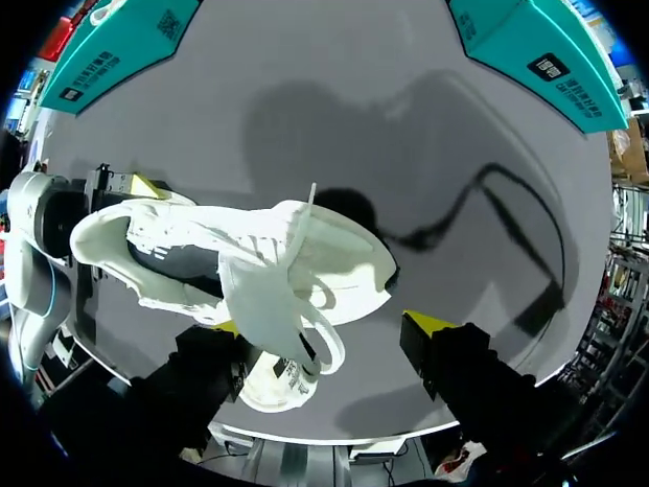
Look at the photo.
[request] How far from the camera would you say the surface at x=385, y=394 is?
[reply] approx. 251 millimetres
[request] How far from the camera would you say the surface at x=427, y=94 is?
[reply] approx. 178 millimetres
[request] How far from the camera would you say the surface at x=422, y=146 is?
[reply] approx. 191 millimetres
